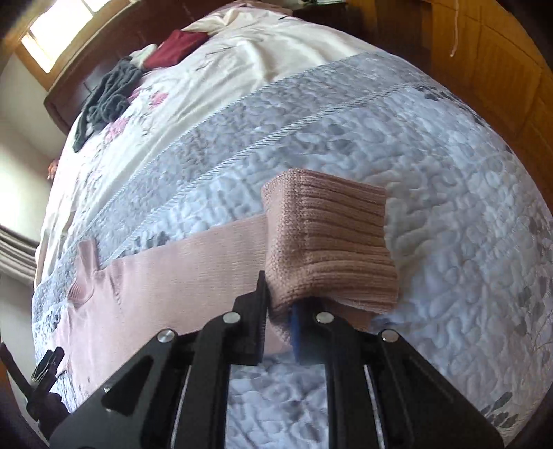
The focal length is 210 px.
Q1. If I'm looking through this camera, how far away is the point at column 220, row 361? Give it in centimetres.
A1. 5.3 centimetres.

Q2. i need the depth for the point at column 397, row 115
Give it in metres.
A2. Its depth is about 0.201 metres.

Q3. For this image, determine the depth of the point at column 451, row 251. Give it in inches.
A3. Roughly 5.3 inches from the viewpoint.

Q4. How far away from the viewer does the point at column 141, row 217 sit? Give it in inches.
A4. Estimated at 12.0 inches.

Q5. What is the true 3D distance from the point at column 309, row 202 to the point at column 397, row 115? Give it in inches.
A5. Approximately 7.4 inches.

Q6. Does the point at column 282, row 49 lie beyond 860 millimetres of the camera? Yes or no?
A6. No

